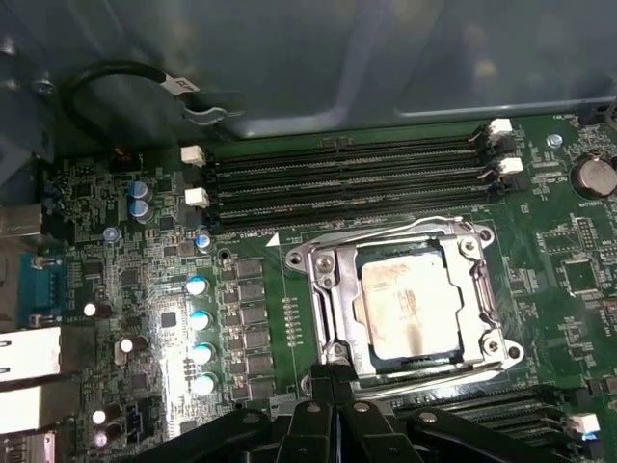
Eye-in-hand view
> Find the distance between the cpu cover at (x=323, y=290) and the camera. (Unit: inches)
It's roughly 6.7 in from the lens.
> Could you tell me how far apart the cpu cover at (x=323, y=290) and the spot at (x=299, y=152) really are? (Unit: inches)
It comes to 2.7 in.
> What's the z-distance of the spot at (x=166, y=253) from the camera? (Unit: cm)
It's about 17.4 cm away.
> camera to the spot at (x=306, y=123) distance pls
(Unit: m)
The camera is 0.191 m from the spot at (x=306, y=123).
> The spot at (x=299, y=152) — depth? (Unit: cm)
It's 18.8 cm away.
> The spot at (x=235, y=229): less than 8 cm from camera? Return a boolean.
false
